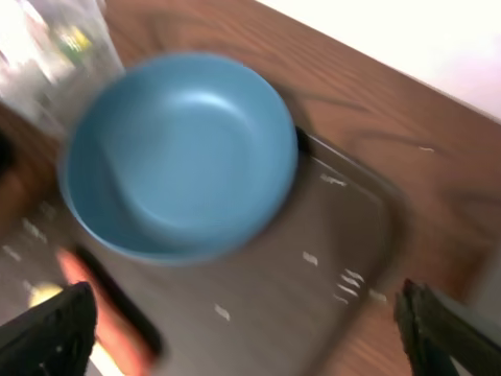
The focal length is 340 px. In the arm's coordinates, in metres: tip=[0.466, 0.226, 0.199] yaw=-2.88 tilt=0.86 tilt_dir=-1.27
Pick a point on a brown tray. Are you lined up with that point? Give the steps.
Brown tray: at (251, 312)
Going straight down, the gripper lands at: (253, 331)
Error right in the image: about -0.002 m
Error up in the image: about 0.014 m
Image right, in the arm's axes = (cos(yaw), sin(yaw)) = (cos(-2.88), sin(-2.88)) = (-0.966, -0.259)
Image up, in the arm's axes = (-sin(yaw), cos(yaw)) = (0.259, -0.966)
Move = error right * image right + error up * image up = -0.002 * (-0.966, -0.259) + 0.014 * (0.259, -0.966) = (0.006, -0.013) m
Goal = tip + move = (0.466, 0.226) + (0.006, -0.013) = (0.472, 0.213) m
Length of the move = sqrt(0.006^2 + (-0.013)^2) = 0.014 m
Lined up (within 0.02 m)? 0.014 < 0.02, so yes
